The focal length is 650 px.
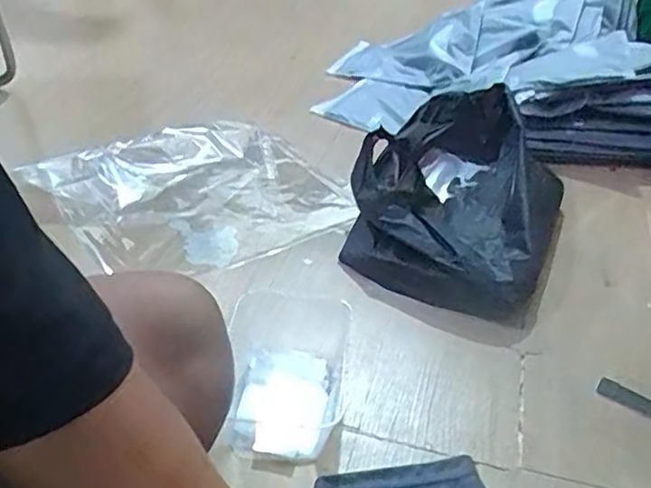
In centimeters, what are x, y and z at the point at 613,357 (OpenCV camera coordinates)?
(31.7, 12.5, 72.1)

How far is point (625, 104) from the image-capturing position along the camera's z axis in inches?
43.38

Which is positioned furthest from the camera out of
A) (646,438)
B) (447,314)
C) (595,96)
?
(595,96)

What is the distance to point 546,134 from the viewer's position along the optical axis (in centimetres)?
115.7

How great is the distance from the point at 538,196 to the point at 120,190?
2.076ft

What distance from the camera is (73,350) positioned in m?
0.317

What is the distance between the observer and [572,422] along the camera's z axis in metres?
0.658

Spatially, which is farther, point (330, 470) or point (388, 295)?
point (388, 295)

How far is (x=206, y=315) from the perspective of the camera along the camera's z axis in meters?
0.470

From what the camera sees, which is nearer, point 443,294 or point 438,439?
point 438,439

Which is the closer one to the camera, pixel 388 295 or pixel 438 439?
pixel 438 439

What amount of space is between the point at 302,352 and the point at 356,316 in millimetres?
104

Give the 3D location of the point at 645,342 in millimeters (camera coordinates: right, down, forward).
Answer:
(356, 110, 729)

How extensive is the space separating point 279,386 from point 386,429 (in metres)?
0.114

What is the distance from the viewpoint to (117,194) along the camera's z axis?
0.964 meters

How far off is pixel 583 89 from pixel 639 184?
8.00 inches

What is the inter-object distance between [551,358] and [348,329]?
22.8 centimetres

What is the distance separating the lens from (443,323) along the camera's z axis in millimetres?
775

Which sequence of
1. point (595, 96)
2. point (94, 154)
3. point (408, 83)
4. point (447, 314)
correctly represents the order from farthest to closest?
point (408, 83) → point (595, 96) → point (94, 154) → point (447, 314)

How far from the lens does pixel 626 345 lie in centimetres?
72.9

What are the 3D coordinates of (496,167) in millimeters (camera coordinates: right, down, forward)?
(252, -112, 963)

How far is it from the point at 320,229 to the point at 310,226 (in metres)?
0.020

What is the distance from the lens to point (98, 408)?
1.044ft
